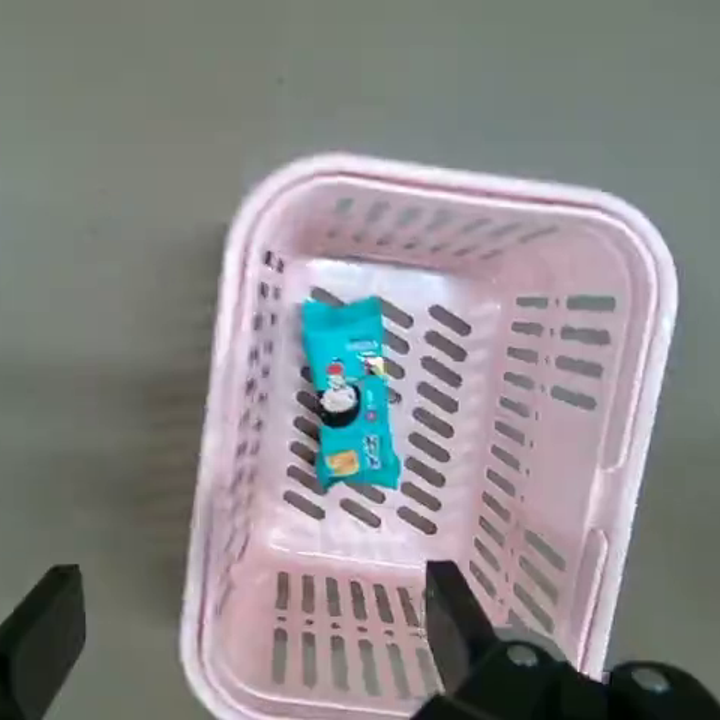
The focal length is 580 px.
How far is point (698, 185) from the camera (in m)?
0.396
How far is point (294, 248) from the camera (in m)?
0.388
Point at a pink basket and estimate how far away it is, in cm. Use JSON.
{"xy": [527, 293], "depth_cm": 36.6}
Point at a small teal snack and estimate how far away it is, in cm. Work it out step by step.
Location: (341, 336)
Endpoints: (341, 306), (359, 482)
Span in the image = √((359 - 341)² + (482 - 306)²) = 177 px
Physical span ≈ 11.6 cm
Depth = focal length · physical span / span in the image = 580 · 11.6 / 177 = 38.0 cm
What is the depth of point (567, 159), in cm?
39.5
